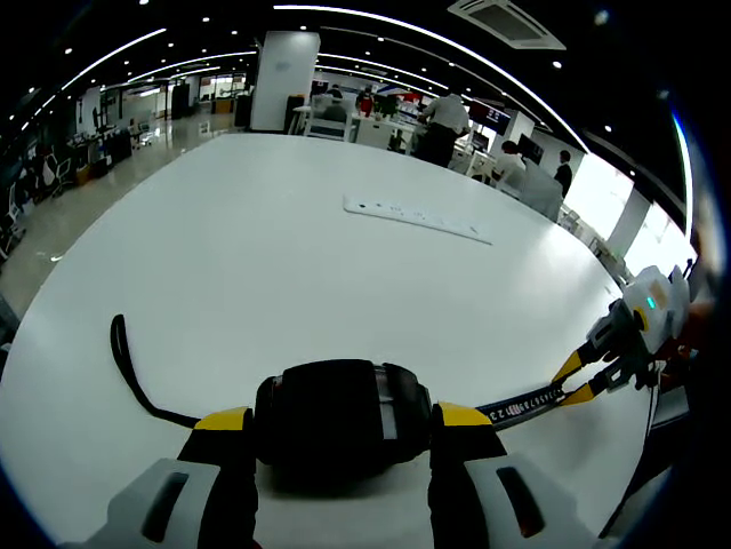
Point column 219, row 321 or point column 404, row 239: which one is nearer the camera? point column 219, row 321
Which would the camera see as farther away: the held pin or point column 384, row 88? no held pin visible
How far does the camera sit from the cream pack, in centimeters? no cream pack in view
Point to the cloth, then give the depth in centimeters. cloth not found
